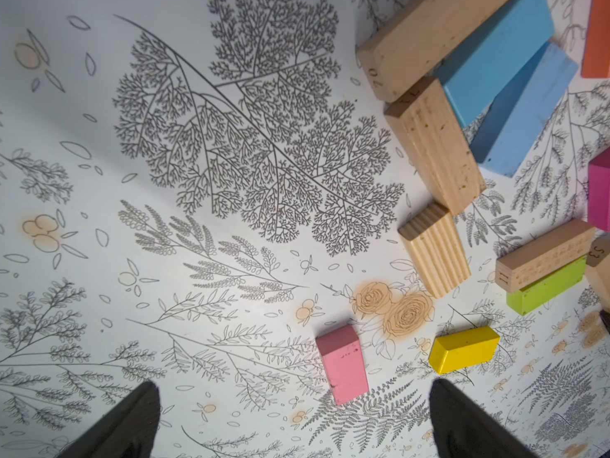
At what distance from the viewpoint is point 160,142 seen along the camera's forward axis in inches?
4.77

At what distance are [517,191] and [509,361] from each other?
0.654 feet

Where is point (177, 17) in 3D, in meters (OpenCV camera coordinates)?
(-0.049, -0.076, 0.106)

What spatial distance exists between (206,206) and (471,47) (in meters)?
0.146

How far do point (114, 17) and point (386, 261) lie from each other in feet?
0.595

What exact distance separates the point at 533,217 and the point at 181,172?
24.9 centimetres

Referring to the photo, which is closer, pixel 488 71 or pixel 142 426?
pixel 142 426

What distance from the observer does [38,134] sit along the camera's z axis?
0.349ft

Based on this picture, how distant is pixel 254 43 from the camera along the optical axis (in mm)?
118

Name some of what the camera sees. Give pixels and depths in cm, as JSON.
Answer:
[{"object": "pink block", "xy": [345, 364], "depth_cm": 20.0}]

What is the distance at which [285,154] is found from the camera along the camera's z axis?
0.141 m

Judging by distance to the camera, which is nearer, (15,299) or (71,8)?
(71,8)

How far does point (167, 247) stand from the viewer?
141 millimetres

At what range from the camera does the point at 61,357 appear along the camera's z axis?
147mm

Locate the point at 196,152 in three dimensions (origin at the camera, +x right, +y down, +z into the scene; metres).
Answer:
(-0.050, -0.033, 0.127)

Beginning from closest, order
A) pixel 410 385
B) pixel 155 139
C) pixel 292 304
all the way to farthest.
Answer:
pixel 155 139 < pixel 292 304 < pixel 410 385

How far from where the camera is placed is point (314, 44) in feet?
0.412

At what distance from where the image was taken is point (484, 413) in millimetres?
78
